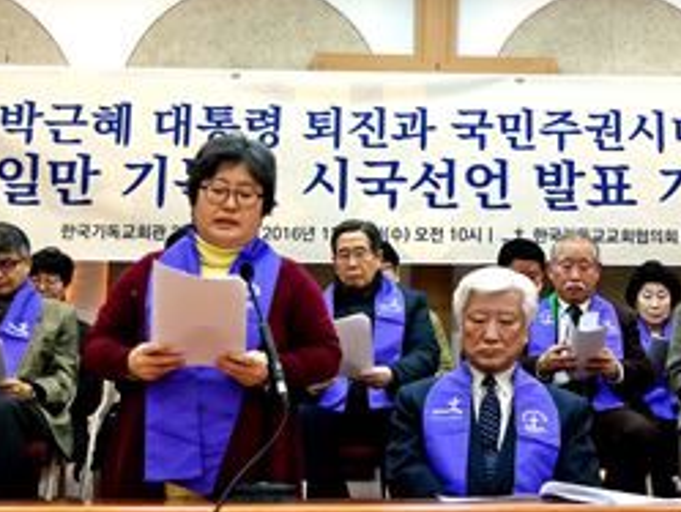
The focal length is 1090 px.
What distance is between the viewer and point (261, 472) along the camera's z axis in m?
2.12

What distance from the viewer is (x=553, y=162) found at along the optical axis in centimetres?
475

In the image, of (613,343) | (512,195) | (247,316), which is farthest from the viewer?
(512,195)

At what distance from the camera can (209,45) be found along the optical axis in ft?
17.6

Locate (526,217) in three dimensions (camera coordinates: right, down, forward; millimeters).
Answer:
(815, -169, 4751)

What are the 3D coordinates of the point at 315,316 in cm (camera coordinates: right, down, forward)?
(-5, 12, 224)

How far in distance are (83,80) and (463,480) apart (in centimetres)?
335

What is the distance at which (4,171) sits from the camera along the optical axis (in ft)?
16.3

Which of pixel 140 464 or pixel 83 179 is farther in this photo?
pixel 83 179

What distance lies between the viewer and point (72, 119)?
4.98m

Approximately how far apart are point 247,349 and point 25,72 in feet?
10.7

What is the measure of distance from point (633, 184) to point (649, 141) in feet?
0.71

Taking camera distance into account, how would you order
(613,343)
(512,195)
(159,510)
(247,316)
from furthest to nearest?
(512,195) > (613,343) > (247,316) > (159,510)

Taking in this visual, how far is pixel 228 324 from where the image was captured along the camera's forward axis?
1.98 meters

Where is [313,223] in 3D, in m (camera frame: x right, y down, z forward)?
(-0.11, -0.14, 4.83)

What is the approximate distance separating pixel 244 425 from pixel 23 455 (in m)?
1.50

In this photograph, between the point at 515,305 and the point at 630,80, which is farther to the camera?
the point at 630,80

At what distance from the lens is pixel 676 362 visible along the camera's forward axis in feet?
11.3

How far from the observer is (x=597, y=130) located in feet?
15.6

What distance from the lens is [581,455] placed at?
2256 mm

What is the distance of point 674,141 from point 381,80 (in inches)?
52.3

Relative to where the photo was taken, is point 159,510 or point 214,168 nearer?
point 159,510

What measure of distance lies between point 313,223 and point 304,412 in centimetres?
157
